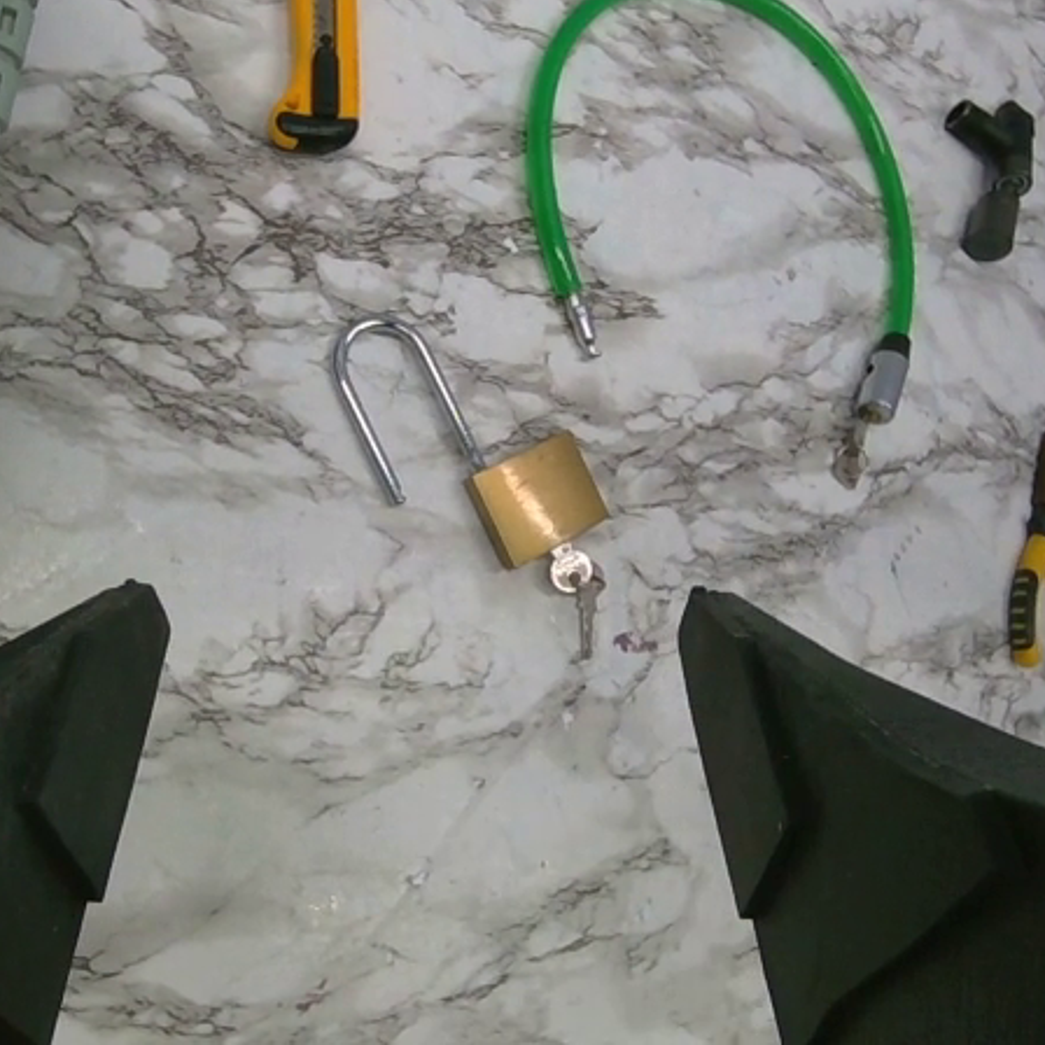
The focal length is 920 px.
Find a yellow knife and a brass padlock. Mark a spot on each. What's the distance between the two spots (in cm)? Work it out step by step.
Yellow knife: at (318, 40), depth ≈ 39.6 cm
Brass padlock: at (537, 498), depth ≈ 40.5 cm
Difference in the image plane ≈ 22.1 cm
Depth difference = 40.5 - 39.6 = 0.9 cm
Distance = sqrt(difference in the image plane^2 + depth difference^2) = sqrt(22.1^2 + 0.9^2) = 22.1 cm
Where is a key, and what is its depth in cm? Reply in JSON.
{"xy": [577, 588], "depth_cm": 42.5}
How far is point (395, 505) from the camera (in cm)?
39.2
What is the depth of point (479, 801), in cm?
38.6
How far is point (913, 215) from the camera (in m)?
0.585
